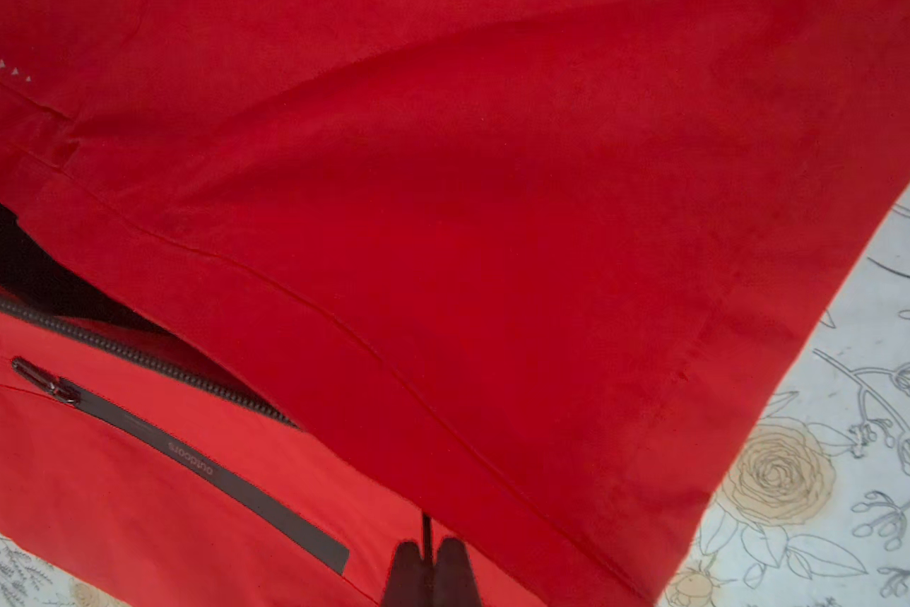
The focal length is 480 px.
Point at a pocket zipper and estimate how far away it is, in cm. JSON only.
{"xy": [56, 388], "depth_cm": 22.7}
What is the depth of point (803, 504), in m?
0.178
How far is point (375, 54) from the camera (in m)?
0.177
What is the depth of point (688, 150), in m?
0.155
